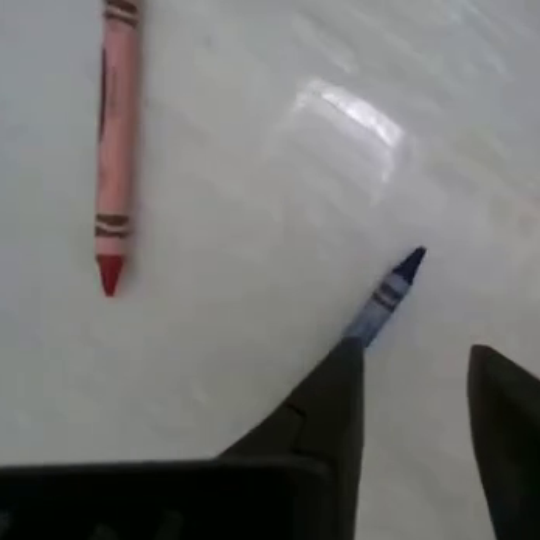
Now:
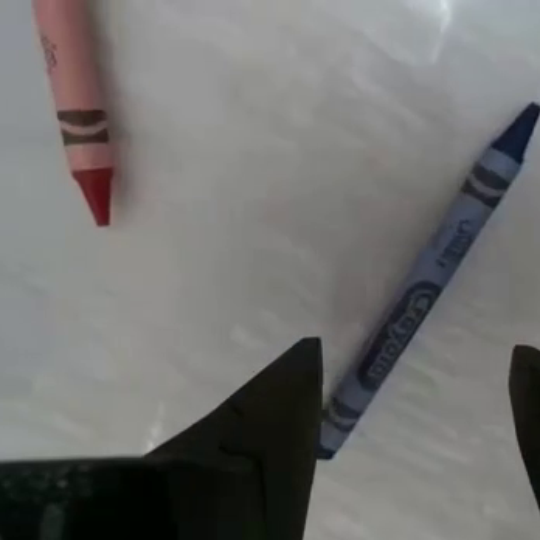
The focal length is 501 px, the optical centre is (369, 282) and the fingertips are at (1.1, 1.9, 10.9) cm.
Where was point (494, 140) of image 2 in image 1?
[395, 268]
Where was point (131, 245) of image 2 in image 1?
[125, 316]
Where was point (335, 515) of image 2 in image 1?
out of view
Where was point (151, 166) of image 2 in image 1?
[154, 260]
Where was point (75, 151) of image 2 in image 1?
[101, 241]
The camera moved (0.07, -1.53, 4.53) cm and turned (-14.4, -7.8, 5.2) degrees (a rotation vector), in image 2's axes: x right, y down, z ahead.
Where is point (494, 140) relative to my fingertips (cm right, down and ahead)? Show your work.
Match in image 1: (395, 268)
Lens distortion: small
Without the rotation = (395, 268) rotated by (14.4, 7.8, -5.2) degrees = (460, 131)
Shift in x = 460 - 494 = -34 px
Pixels from centre = 460 - 369 = 91 px
Depth = (focal length * move right - pixels from centre * move ahead) / shift = (501 * 0.07 - 91 * 4.53) / (-34) = (35.07 - 412.23) / (-34) = -377.16 / (-34) = 11.1 cm
Right of the camera = (x - centre x) * depth / focal length = (494 - 369) * 11.1 / 501 = 2.8 cm
Down from the camera = (y - centre y) * depth / focal length = (140 - 282) * 11.1 / 501 = -3.1 cm
From the fingertips = (right, down, depth) - fingertips = (2.8, -3.1, 11.1) - (1.1, 1.9, 10.9) = (1.7, -5.0, 0.2) cm
Is that point where the fingertips would close? no
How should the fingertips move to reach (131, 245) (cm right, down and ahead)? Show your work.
Match in image 1: (125, 316)
Lens distortion: small
Without the rotation = (125, 316) rotated by (14.4, 7.8, -5.2) degrees = (201, 209)
Shift in x = 201 - 131 = 70 px
Pixels from centre = 201 - 369 = -168 px
Depth = (focal length * move right - pixels from centre * move ahead) / shift = (501 * 0.07 - (-168) * 4.53) / 70 = (35.07 - (-761.04)) / 70 = 796.11 / 70 = 11.4 cm
Right of the camera = (x - centre x) * depth / focal length = (131 - 369) * 11.4 / 501 = -5.4 cm
Down from the camera = (y - centre y) * depth / focal length = (245 - 282) * 11.4 / 501 = -0.8 cm
From the fingertips = (right, down, depth) - fingertips = (-5.4, -0.8, 11.4) - (1.1, 1.9, 10.9) = (-6.5, -2.7, 0.5) cm
Is that point where the fingertips would close? no
